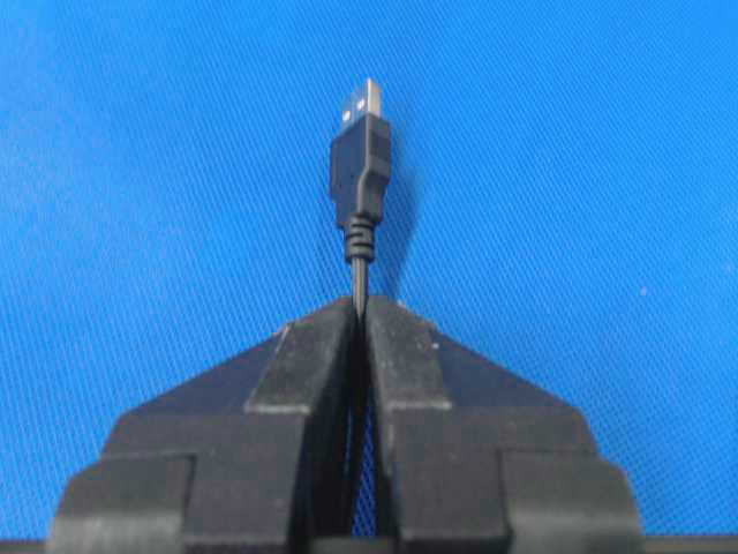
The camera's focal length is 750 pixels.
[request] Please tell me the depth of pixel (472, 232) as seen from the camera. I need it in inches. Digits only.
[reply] 6.3
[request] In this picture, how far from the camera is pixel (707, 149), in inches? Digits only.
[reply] 6.6
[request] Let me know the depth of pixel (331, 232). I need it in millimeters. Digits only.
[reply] 163
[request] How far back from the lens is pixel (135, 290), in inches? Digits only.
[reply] 6.1
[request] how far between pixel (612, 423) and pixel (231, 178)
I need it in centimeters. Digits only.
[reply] 9.5
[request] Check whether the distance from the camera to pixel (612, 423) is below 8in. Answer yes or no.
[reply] Yes.
